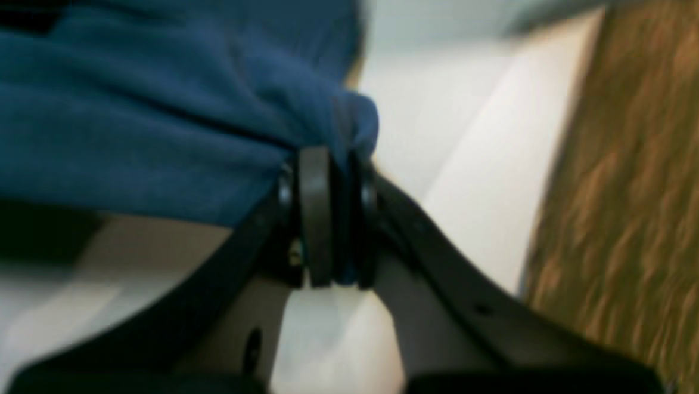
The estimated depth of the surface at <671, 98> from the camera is 41.3 cm.
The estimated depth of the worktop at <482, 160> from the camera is 28.6 cm.
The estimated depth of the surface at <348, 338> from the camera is 25.8 cm.
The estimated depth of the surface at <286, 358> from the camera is 24.0 cm.
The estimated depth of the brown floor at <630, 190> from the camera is 38.6 cm.
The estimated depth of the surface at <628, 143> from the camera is 37.7 cm.
